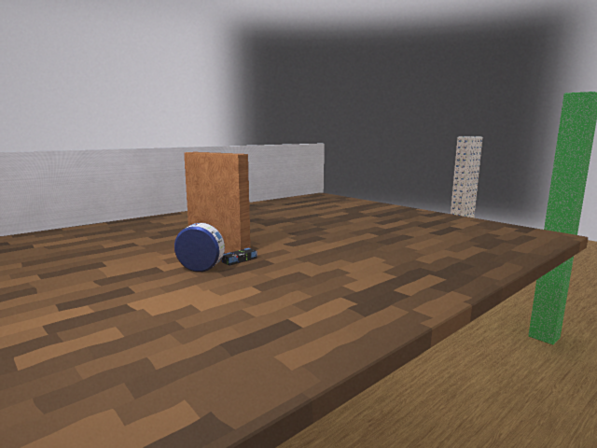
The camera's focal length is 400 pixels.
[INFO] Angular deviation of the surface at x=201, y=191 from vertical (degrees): 0
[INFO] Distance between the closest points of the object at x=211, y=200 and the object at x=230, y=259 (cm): 0.6
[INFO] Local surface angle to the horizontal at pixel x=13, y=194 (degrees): 90
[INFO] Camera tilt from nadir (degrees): 77
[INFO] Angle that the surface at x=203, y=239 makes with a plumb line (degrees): 0
